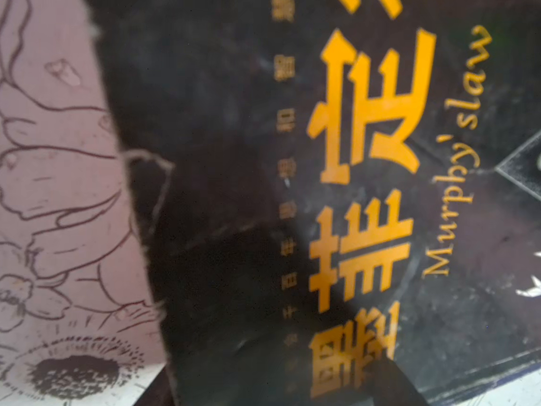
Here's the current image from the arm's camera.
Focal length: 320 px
What's the horizontal offset of the dark book located at column 436, row 128 from the tool tip in this view?
A. right 3.4 cm
B. left 3.4 cm
A
What's the remaining forward stroke to the dark book located at column 436, row 128 in cm?
0.5 cm.
Which one, up or down in the camera frame, makes the tool point straight at the dark book located at column 436, row 128?
A. up
B. down
A
